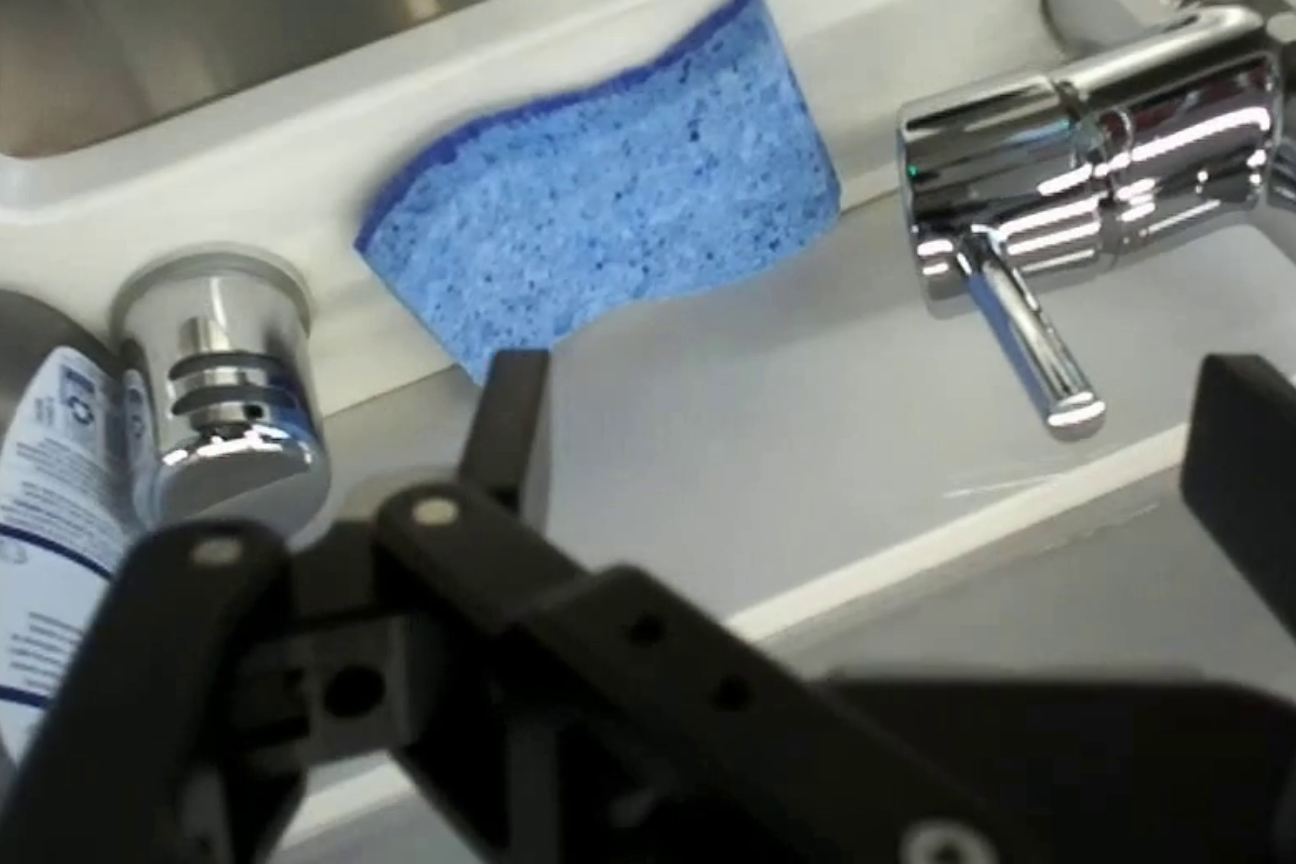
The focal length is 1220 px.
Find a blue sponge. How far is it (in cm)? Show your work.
Position in the image: (612, 183)
Edge pixels: (399, 300), (806, 103)
Apparent size = sqrt((806 - 399)^2 + (300 - 103)^2) = 452 px
Actual size ≈ 10.7 cm
Distance = focal length * actual size / apparent size = 1220 * 10.7 / 452 = 28.9 cm
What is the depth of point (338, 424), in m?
0.327
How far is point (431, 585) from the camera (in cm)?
10.6
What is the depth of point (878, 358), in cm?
30.7
